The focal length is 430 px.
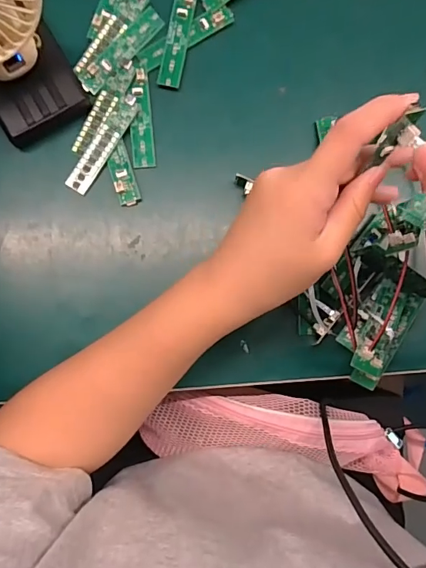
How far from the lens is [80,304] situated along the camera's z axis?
1.126 ft

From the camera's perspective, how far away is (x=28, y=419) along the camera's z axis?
28.4 centimetres

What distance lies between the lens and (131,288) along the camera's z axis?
0.35m

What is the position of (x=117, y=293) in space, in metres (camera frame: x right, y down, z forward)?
(-0.076, 0.008, 0.345)

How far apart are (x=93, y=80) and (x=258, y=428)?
0.32 meters

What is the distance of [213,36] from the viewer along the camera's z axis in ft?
1.20

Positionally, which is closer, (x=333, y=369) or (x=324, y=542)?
(x=324, y=542)

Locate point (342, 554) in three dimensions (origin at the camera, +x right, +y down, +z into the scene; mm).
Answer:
(79, 165, 254)

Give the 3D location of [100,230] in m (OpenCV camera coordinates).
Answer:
(-0.089, -0.042, 0.348)

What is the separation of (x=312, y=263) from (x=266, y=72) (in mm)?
217

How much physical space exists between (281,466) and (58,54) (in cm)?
37.8

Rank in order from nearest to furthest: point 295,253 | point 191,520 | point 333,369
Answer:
point 295,253 < point 191,520 < point 333,369

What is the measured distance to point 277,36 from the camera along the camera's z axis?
1.226ft

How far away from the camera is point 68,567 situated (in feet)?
0.70

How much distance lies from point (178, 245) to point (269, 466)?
20.4 centimetres

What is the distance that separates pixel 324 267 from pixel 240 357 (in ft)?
0.44

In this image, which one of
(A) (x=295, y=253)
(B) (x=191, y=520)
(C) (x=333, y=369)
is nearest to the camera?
(A) (x=295, y=253)

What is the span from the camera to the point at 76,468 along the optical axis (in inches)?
10.99

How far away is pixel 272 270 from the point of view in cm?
22.8

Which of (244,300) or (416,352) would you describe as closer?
(244,300)

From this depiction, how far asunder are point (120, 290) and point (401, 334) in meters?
0.22

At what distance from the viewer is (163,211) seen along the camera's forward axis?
35.2cm

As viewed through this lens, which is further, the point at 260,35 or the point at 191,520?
the point at 260,35
